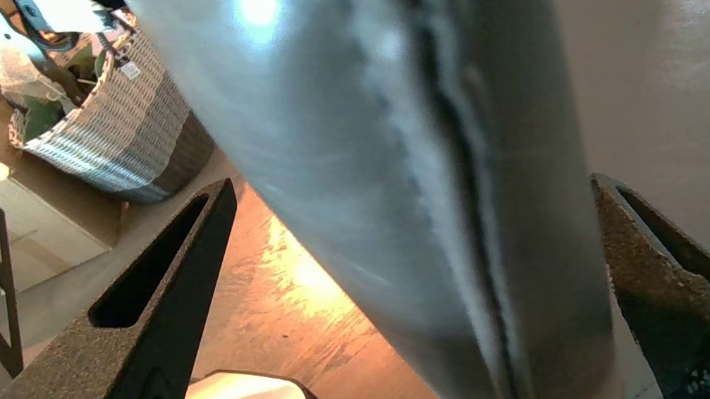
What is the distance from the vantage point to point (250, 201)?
3.890 ft

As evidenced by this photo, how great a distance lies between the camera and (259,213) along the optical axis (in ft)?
3.783

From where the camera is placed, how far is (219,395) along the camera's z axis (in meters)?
0.620

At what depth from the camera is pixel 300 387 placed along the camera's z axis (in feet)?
1.971

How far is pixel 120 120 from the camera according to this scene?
104.1 cm

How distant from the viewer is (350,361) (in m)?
0.826

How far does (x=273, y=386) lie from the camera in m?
0.613
